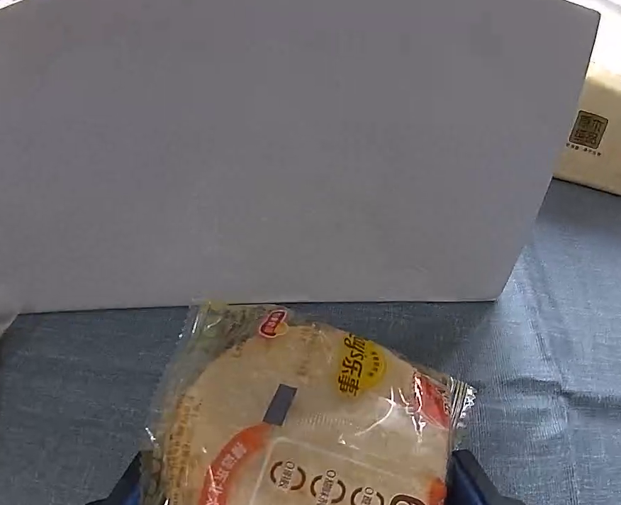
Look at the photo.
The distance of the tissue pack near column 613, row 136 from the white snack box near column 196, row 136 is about 9.8 in.
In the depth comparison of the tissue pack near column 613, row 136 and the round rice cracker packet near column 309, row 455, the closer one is the round rice cracker packet.
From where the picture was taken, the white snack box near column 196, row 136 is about 4.5 in away.
